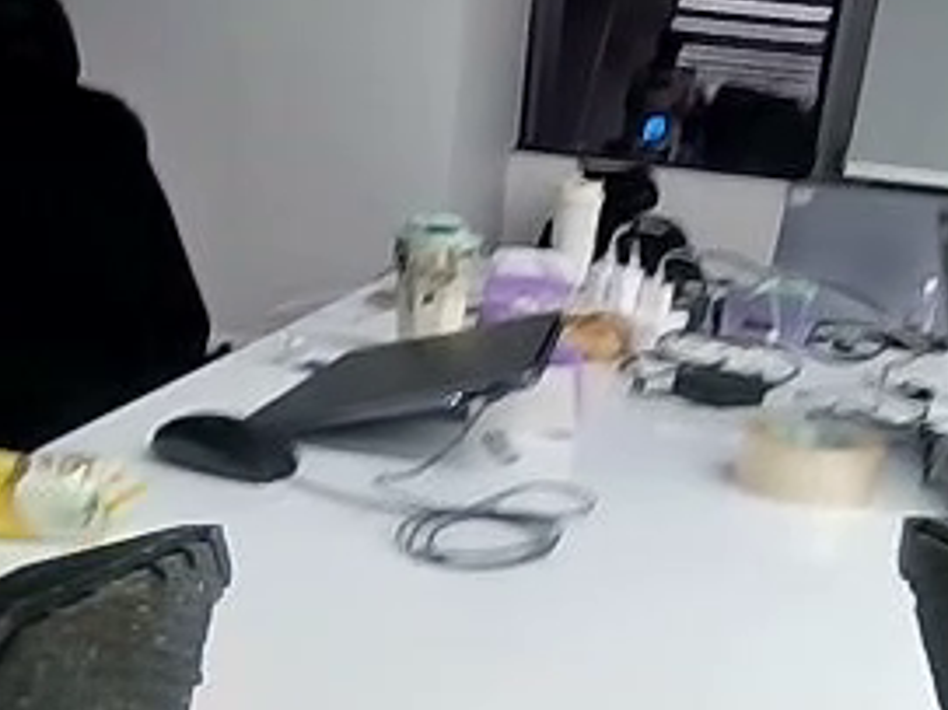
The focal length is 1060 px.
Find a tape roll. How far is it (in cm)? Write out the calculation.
Position in the image: (813, 456)
Opposite edges: (739, 458), (883, 458)
Apparent span = 883 - 739 = 144 px
Actual span: about 10.6 cm
Distance = focal length * actual span / apparent span = 1060 * 10.6 / 144 = 78.0 cm
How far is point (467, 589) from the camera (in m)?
0.583
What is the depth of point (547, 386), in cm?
88.8
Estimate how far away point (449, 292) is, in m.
1.080
